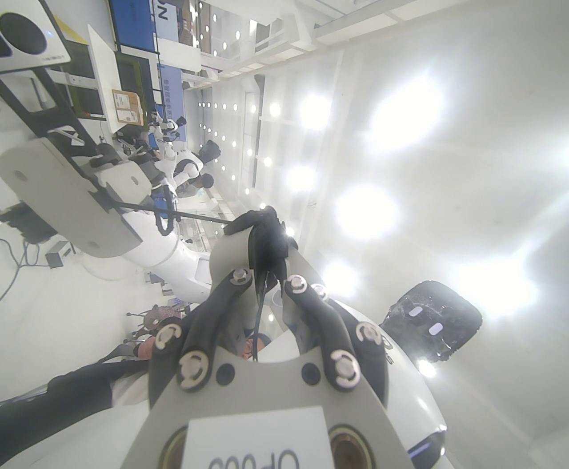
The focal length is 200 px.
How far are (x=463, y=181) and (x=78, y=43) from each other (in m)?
4.839

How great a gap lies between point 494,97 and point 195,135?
669.4 cm

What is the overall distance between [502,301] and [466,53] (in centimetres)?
342.1

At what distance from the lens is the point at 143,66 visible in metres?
2.197

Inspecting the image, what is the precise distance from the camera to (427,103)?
303.9 cm

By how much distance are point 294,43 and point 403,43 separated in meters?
2.227

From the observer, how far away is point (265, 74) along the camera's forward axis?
205.54 inches

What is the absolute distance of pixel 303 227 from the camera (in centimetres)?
498.0

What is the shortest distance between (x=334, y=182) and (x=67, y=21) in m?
4.400

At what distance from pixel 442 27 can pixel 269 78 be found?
3.589 meters

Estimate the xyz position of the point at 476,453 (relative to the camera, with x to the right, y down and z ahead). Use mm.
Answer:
(2908, 3157, 2833)

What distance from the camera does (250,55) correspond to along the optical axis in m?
5.246

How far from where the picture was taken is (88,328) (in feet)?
6.313

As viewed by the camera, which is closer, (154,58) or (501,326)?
(501,326)

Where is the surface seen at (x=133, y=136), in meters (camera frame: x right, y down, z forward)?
(-2.015, -1.385, 2.851)

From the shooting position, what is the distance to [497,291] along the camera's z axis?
2724 millimetres

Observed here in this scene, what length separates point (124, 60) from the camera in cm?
207.4

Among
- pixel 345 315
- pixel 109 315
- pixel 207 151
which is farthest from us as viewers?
pixel 109 315

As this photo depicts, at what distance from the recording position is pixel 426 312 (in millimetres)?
509

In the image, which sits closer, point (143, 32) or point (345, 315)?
point (345, 315)

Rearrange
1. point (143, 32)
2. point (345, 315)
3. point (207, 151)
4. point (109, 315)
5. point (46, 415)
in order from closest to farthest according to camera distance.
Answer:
1. point (345, 315)
2. point (46, 415)
3. point (207, 151)
4. point (109, 315)
5. point (143, 32)

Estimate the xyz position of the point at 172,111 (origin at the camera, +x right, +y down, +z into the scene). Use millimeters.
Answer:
(-2636, -3162, 5152)
